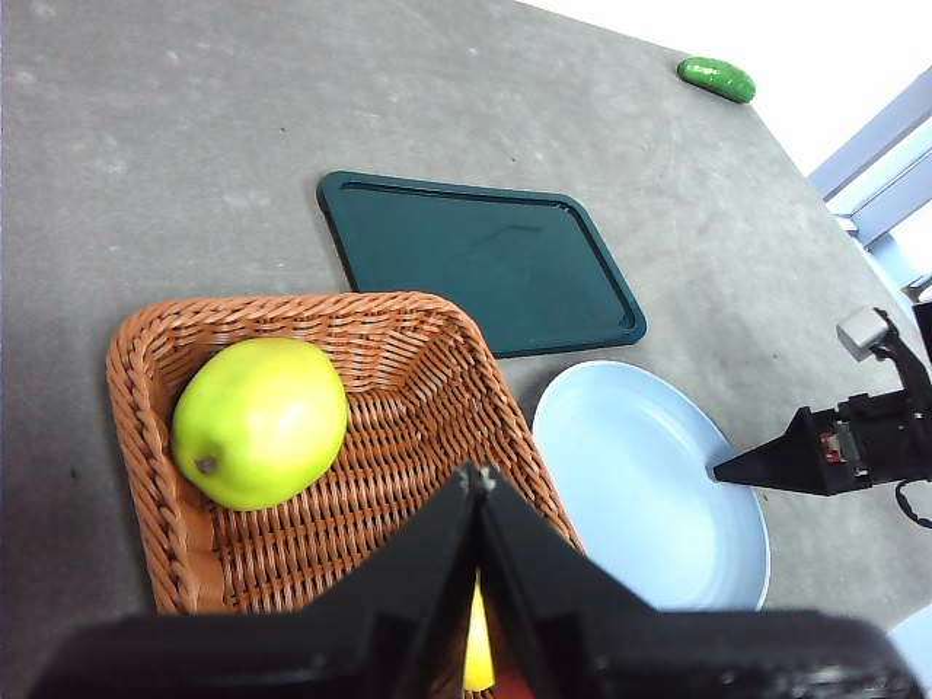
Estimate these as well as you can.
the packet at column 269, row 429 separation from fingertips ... Not visible.
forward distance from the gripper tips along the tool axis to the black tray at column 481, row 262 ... 40 centimeters.
